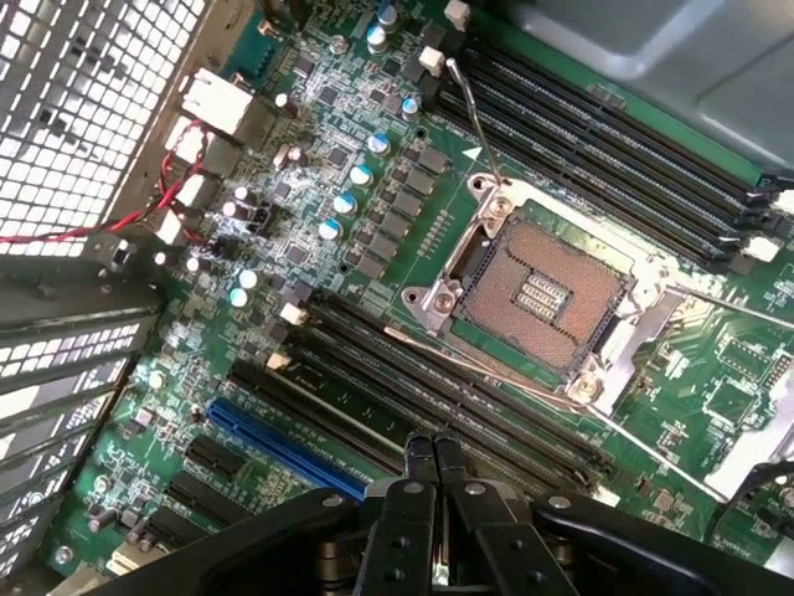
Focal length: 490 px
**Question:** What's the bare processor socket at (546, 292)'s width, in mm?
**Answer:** 57 mm

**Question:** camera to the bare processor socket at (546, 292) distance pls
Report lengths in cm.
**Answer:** 20.7 cm

